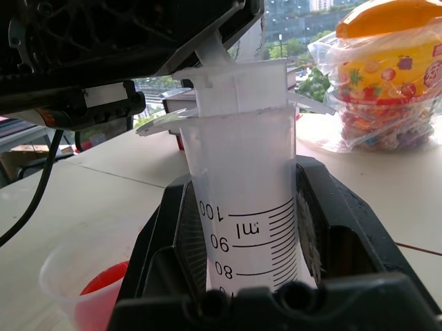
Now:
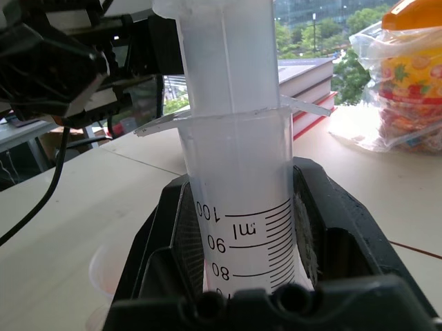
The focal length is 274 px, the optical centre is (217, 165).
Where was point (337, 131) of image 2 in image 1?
[303, 136]
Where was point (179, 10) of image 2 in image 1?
out of view
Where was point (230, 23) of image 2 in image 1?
out of view
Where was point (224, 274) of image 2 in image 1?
moved
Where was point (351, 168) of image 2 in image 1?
hidden
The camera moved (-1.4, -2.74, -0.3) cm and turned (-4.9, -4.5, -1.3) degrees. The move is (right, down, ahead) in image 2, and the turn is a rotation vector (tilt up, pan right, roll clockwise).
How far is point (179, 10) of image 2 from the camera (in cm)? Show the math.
Match in image 1: out of view, so can't triangulate
Estimated depth ≈ 7.0 cm
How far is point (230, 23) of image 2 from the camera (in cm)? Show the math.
Match in image 1: out of view, so can't triangulate
Estimated depth ≈ 6.8 cm
